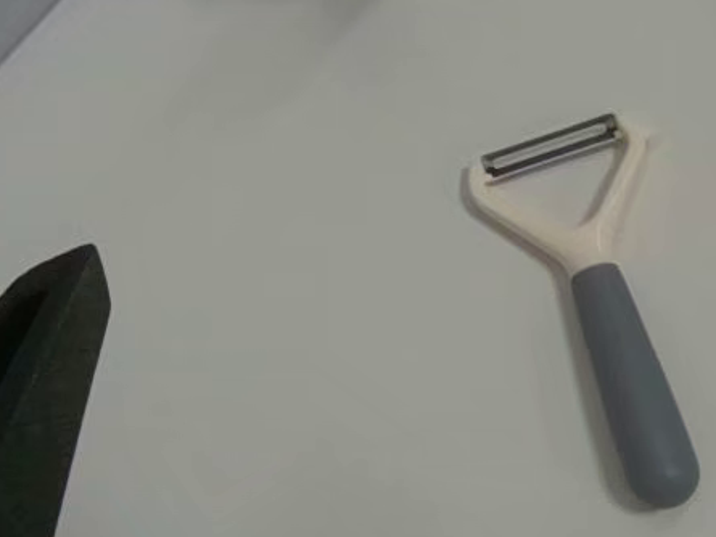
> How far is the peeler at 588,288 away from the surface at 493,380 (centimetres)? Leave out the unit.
4.8
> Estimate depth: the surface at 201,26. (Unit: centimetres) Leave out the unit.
45.9
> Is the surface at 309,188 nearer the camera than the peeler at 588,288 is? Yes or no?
No
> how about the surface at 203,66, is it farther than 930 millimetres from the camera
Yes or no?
No
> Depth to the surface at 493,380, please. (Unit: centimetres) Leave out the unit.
37.3
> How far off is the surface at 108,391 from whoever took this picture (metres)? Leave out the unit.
0.412
